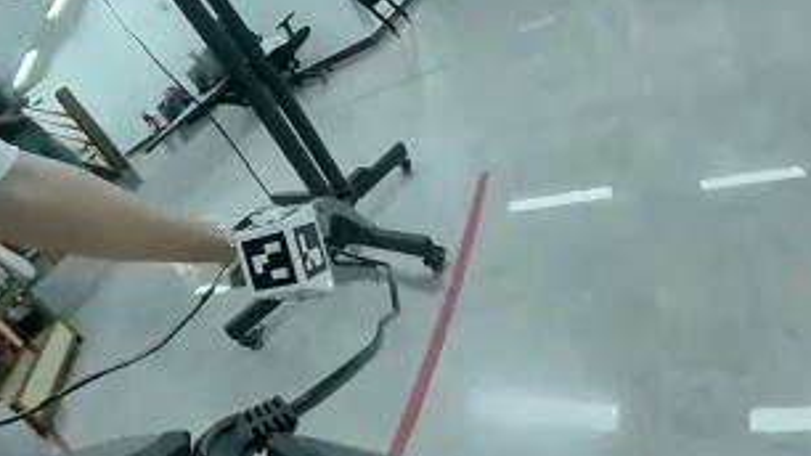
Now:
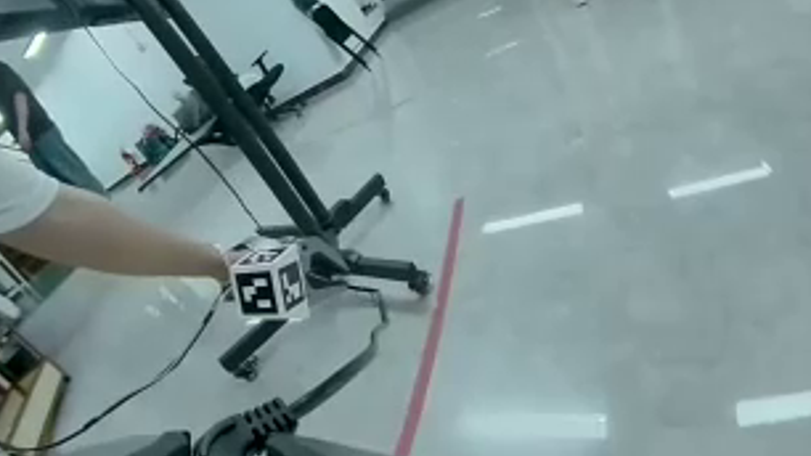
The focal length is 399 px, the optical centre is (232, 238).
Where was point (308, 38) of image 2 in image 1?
[337, 1]
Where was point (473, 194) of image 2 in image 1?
[498, 170]
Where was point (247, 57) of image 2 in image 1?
[273, 18]
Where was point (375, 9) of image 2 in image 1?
out of view
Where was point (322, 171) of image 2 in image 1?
[344, 137]
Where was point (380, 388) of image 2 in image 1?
[386, 367]
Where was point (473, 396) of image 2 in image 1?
[482, 379]
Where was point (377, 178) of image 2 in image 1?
[399, 147]
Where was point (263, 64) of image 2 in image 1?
[289, 27]
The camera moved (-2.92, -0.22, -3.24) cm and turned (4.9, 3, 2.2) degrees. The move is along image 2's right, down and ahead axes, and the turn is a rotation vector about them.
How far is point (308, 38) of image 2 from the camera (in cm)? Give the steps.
Same point in image 1: (337, 1)
Lens distortion: too large to triangulate
Depth by eye ~ 349.5 cm
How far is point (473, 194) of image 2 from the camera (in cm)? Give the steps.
Same point in image 1: (498, 170)
Lens distortion: too large to triangulate
Depth by eye ~ 112.8 cm
